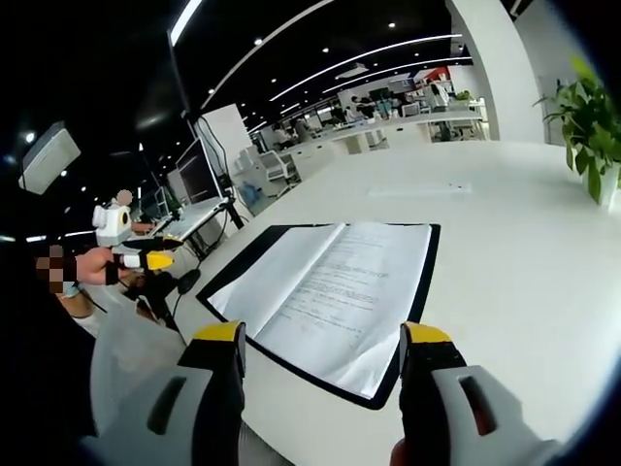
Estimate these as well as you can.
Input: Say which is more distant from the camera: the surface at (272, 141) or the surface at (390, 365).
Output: the surface at (272, 141)
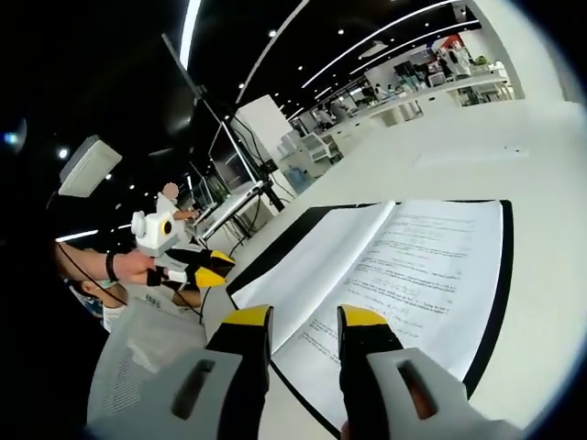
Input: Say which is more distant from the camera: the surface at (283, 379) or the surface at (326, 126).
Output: the surface at (326, 126)
